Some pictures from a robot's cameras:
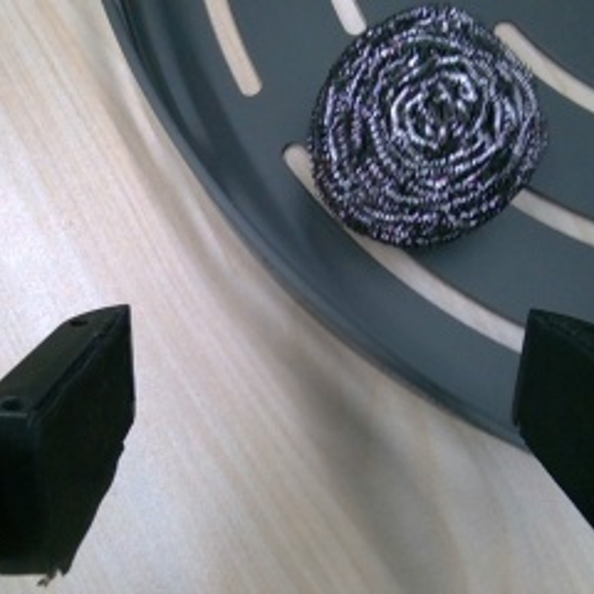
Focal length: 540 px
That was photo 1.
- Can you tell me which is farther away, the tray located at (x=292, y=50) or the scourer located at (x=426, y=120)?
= tray
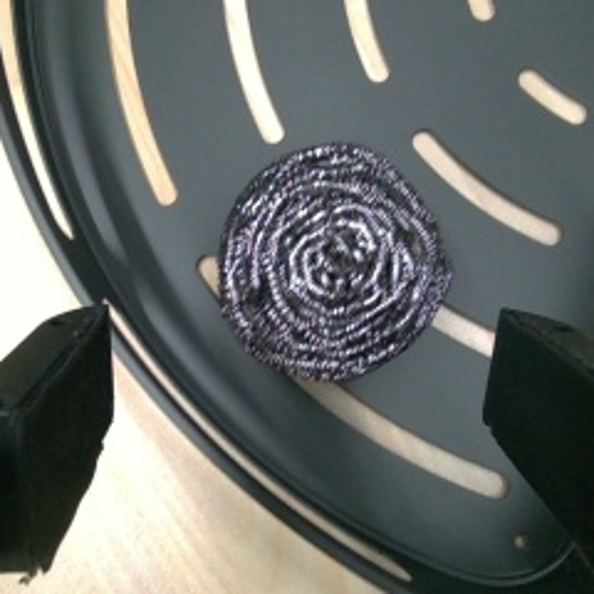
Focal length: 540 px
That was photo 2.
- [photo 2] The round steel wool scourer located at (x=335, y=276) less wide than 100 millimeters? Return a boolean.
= True
